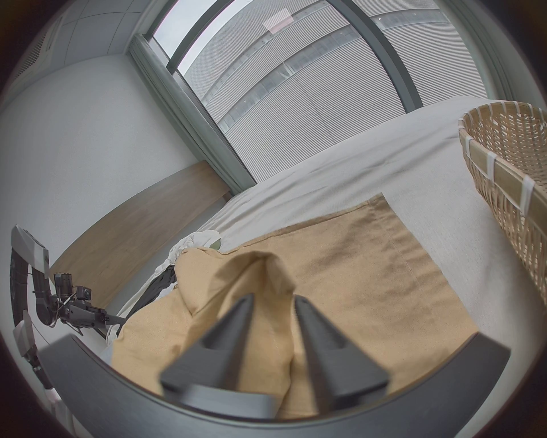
### how far away is the spot at pixel (187,133) from the camera in this shot
Measure in m.
1.130 meters

### Figure out the depth difference between the spot at pixel (312,87) and the closer spot at pixel (378,217)
Measure in m.
0.623 meters

### Estimate the real-world distance between the spot at pixel (377,180) and the spot at pixel (382,104). Measure in m.
0.980 meters

### Is the spot at pixel (382,104) farther from the camera than the spot at pixel (377,180)? Return a boolean.
True

### Need the farther of the spot at pixel (359,174) and the spot at pixel (240,174) from the camera.
The spot at pixel (240,174)

